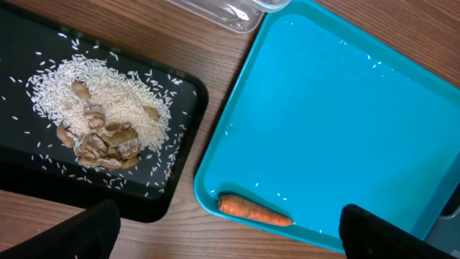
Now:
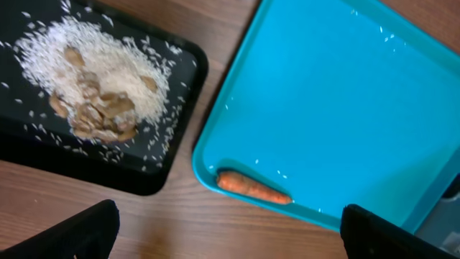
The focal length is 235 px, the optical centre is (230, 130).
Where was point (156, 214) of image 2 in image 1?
[158, 240]
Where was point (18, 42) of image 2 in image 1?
[29, 79]
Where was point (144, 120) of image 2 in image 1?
[146, 148]
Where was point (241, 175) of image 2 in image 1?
[242, 199]
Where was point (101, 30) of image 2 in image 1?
[107, 65]
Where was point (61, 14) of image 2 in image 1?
[71, 53]
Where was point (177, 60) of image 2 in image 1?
[179, 91]
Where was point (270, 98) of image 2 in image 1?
[267, 123]
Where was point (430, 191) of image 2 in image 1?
[428, 208]
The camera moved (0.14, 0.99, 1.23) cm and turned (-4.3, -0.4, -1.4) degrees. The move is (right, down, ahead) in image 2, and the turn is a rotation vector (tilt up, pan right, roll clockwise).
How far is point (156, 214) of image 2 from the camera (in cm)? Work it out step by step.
Same point in image 1: (158, 240)
Lens distortion: small
Without the rotation = (158, 240) rotated by (4.3, 0.4, 1.4) degrees = (160, 217)
Disparity in x = 160 − 156 = 4 px, too small to triangulate
Depth by eye ≈ 33.5 cm
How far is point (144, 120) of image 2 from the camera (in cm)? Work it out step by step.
Same point in image 1: (146, 148)
Lens distortion: small
Without the rotation = (146, 148) rotated by (4.3, 0.4, 1.4) degrees = (148, 128)
Disparity in y = 128 − 120 = 8 px, too small to triangulate
Depth by eye ≈ 28.6 cm
